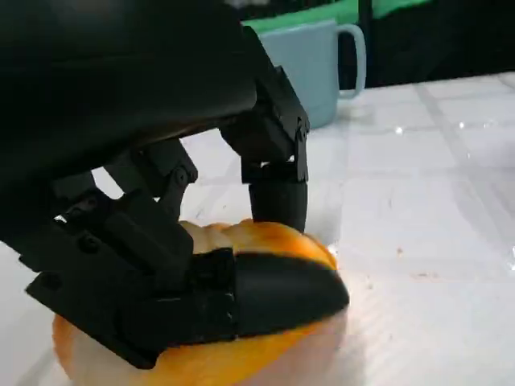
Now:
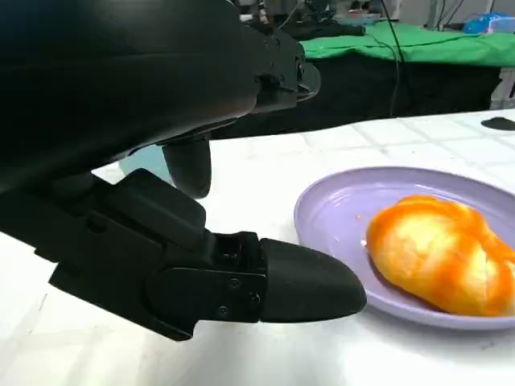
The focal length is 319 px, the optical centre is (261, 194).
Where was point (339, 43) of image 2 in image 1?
out of view
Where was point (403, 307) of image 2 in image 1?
out of view
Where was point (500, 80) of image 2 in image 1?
out of view
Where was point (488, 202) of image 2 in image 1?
out of view
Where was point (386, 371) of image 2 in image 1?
out of view
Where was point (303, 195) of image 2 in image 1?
out of view
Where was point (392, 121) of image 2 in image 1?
out of view
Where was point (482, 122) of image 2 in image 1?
out of view
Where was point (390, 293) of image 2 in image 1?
out of view
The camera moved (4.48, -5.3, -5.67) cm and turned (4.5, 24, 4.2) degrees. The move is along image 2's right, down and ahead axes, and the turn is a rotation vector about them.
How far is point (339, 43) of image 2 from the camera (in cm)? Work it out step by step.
In image 1: out of view, so can't triangulate
Depth by eye ~ 73.7 cm
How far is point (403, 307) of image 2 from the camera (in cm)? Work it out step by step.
In image 1: out of view, so can't triangulate
Depth by eye ~ 16.7 cm
